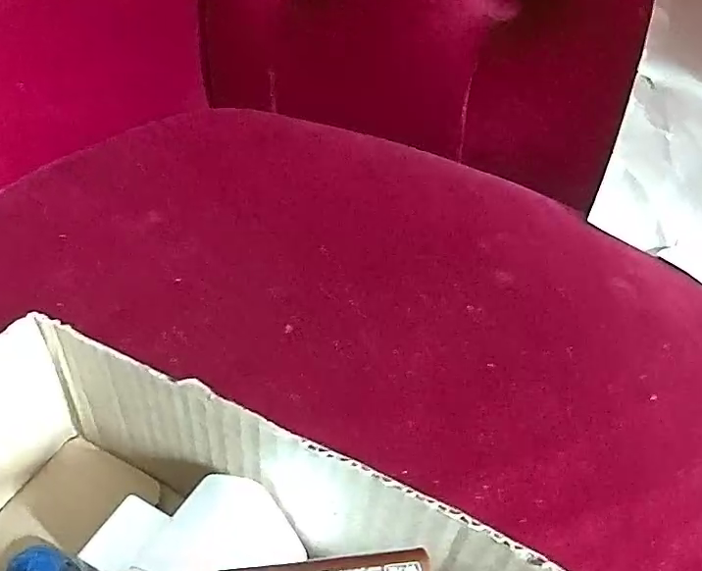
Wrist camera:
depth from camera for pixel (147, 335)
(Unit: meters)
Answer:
0.28
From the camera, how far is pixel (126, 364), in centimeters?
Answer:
18
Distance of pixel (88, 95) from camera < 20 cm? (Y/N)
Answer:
N
